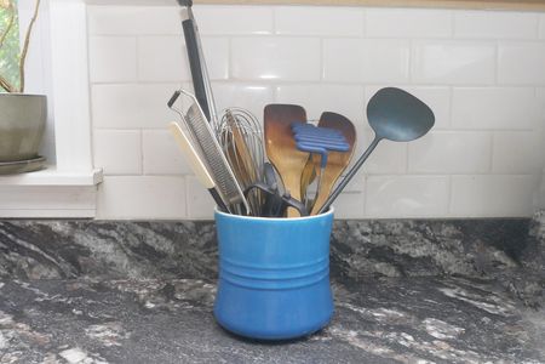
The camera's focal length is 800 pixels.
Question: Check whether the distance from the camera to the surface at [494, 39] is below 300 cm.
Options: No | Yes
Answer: Yes

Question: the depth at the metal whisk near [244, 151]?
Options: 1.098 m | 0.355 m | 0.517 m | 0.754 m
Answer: 1.098 m

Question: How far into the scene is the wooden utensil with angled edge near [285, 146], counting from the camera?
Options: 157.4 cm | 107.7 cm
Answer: 107.7 cm

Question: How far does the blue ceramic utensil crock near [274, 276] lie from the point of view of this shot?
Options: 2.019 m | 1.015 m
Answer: 1.015 m

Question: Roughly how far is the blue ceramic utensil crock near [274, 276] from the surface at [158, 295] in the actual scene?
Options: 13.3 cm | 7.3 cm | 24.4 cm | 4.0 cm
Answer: 24.4 cm

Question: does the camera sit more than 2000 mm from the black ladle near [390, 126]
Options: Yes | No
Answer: No

